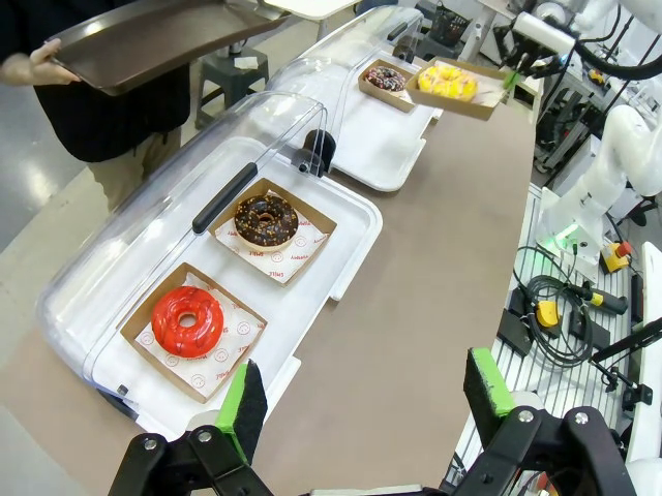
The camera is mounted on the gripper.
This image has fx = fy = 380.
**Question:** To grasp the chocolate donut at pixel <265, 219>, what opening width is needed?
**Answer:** 91 mm

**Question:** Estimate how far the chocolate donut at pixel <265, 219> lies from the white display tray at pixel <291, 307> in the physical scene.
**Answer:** 130 mm

